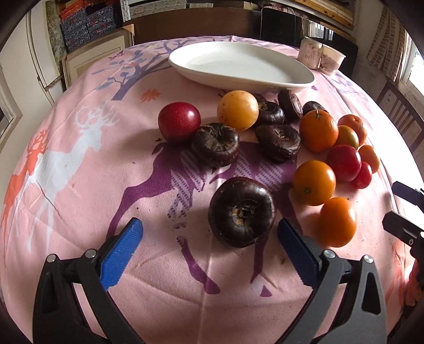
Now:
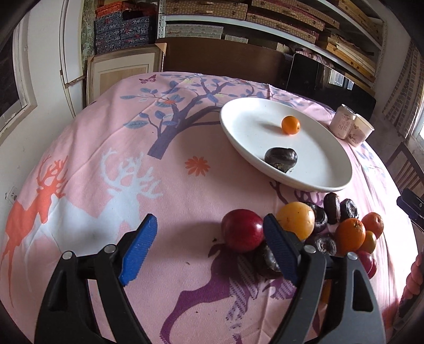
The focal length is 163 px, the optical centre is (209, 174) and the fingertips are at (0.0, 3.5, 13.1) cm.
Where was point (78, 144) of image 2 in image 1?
[57, 114]
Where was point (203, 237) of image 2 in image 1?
[149, 140]
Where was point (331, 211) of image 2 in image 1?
[288, 107]
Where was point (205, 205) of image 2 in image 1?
[153, 118]
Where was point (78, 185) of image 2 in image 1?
[57, 137]
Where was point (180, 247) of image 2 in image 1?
[128, 152]
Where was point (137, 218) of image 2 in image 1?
[99, 142]
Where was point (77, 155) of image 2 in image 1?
[57, 120]
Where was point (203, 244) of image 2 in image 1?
[148, 145]
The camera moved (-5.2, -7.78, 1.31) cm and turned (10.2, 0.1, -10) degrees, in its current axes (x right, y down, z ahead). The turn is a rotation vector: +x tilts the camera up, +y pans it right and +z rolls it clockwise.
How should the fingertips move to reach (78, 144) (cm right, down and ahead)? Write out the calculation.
Match in image 1: (57, 114)
Lens distortion: too large to triangulate
Depth ≈ 19.3 cm
Right of the camera ≈ -20.8 cm
Down from the camera ≈ -4.7 cm
From the fingertips = (right, down, depth) - fingertips = (-20.8, -4.7, 19.3) - (0.0, 3.5, 13.1) = (-20.8, -8.2, 6.2) cm
Between the fingers? no
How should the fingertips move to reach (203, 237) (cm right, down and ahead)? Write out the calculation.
Match in image 1: (149, 140)
Lens distortion: too large to triangulate
Depth ≈ 14.8 cm
Right of the camera ≈ -0.5 cm
Down from the camera ≈ 6.1 cm
From the fingertips = (right, down, depth) - fingertips = (-0.5, 6.1, 14.8) - (0.0, 3.5, 13.1) = (-0.5, 2.6, 1.7) cm
Between the fingers? no
